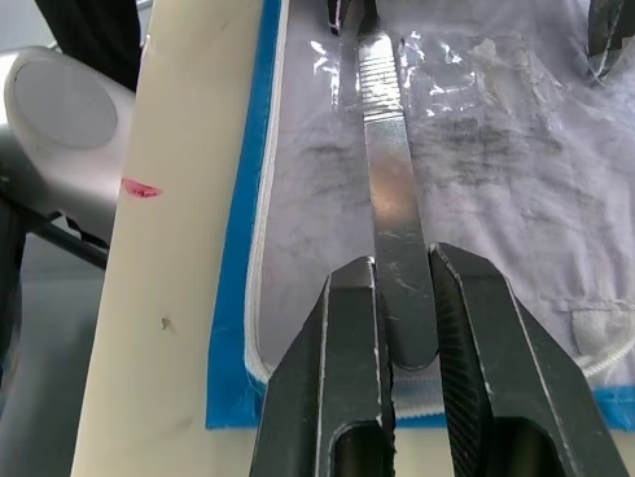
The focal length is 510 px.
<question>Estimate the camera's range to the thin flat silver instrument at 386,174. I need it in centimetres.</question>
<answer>roughly 10.6 cm</answer>
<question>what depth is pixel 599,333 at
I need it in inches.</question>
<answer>roughly 3.7 in</answer>
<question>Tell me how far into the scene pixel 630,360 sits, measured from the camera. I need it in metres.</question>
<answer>roughly 0.091 m</answer>
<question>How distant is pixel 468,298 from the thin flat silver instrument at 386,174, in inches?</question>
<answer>roughly 1.6 in</answer>
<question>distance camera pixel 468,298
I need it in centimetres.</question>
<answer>roughly 7.3 cm</answer>
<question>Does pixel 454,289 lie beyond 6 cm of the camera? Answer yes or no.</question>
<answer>yes</answer>
